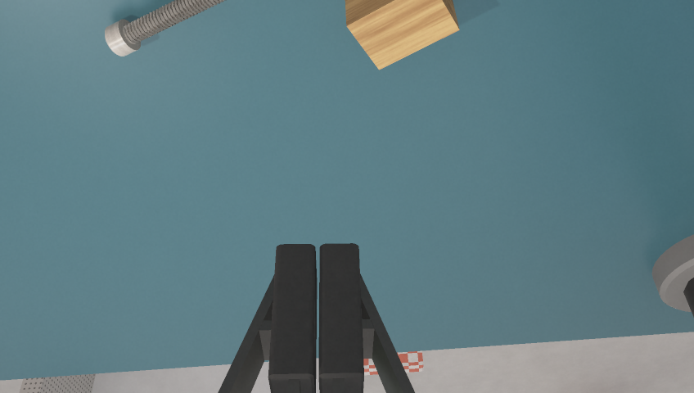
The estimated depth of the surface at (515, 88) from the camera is 14.1 inches.
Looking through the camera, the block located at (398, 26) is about 11.6 inches away.
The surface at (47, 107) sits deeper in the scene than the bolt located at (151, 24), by 2.1 inches.
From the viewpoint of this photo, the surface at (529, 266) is 19.4 inches away.
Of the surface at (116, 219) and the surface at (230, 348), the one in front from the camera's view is the surface at (116, 219).
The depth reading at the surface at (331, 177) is 16.1 inches.
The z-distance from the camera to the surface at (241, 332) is 21.8 inches.
